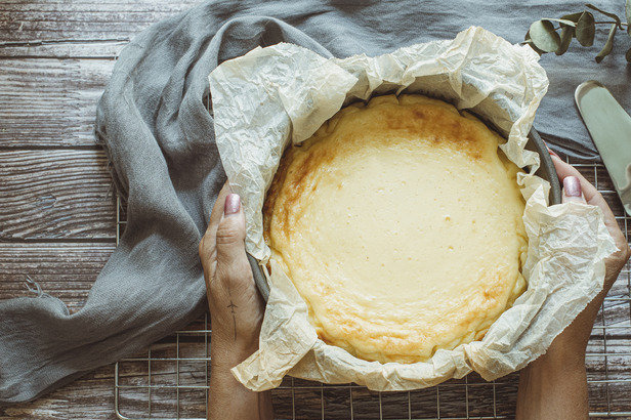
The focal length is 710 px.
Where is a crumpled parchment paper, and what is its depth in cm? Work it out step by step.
Position in the image: (430, 70)
Endpoints: (224, 64), (565, 325)
Size in the image = √((565 − 224)² + (325 − 64)²) = 429 px
Physical size ≈ 31.5 cm
Distance from the camera = focal length × physical size / size in the image = 710 × 31.5 / 429 = 52.1 cm
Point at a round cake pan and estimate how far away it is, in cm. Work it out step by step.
Position in the image: (542, 171)
Endpoints: (256, 279), (551, 162)
Size in the image = √((551 − 256)² + (279 − 162)²) = 317 px
Physical size ≈ 23.3 cm
Distance from the camera = focal length × physical size / size in the image = 710 × 23.3 / 317 = 52.2 cm
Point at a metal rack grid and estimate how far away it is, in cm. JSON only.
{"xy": [462, 399], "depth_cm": 62.6}
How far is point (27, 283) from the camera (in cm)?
63.6
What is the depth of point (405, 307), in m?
0.54
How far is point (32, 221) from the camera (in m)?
0.64
